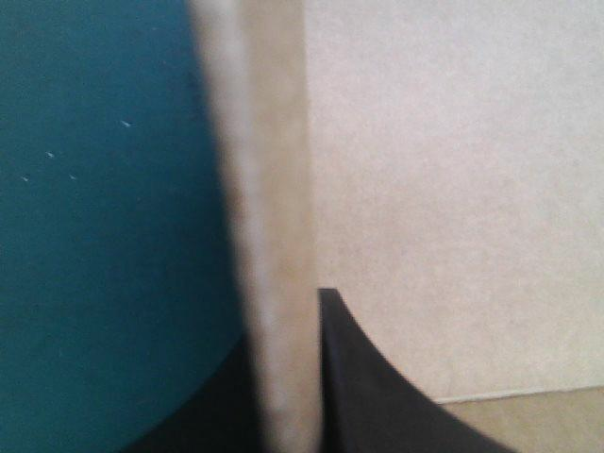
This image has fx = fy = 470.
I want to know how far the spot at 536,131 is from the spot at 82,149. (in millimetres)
160 millimetres

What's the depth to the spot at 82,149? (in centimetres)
16.9 centimetres

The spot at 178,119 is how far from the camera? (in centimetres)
16.7 centimetres

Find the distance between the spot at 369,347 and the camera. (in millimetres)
88 millimetres

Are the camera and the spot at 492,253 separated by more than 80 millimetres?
yes

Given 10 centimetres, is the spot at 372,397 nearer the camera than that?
yes

